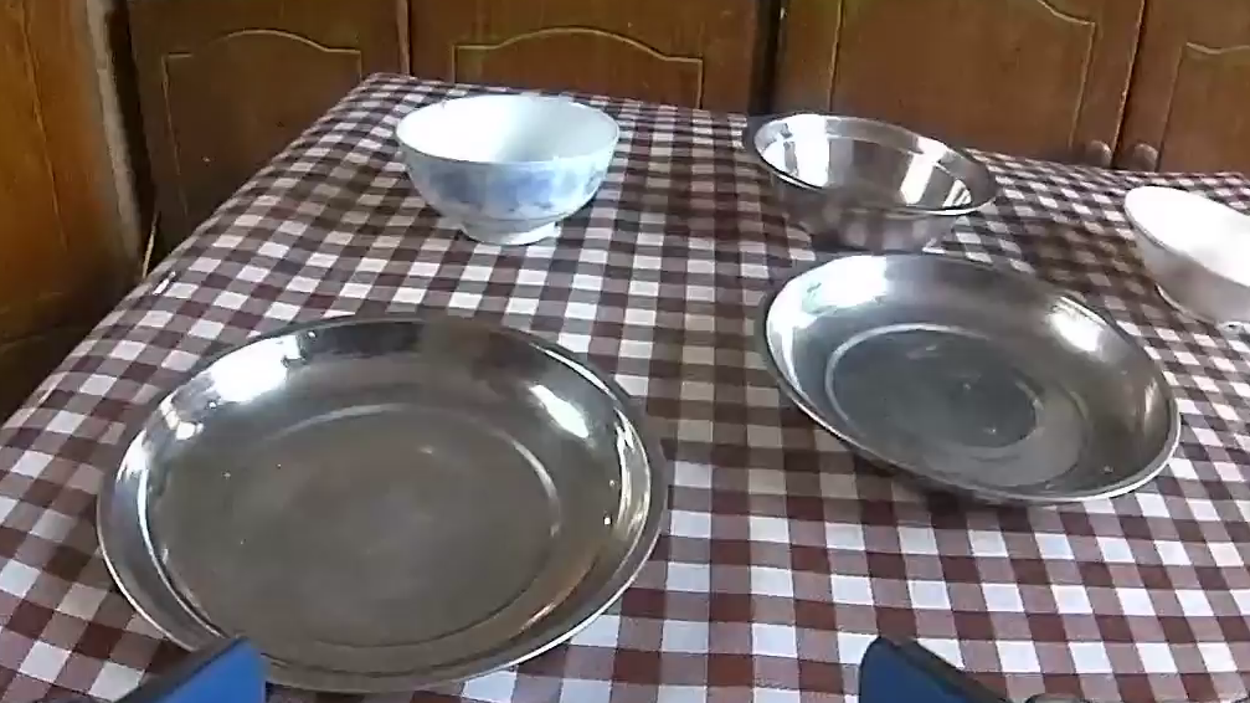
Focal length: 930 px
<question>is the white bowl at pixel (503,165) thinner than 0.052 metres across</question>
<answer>No.</answer>
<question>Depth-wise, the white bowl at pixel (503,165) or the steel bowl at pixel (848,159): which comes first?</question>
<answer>white bowl</answer>
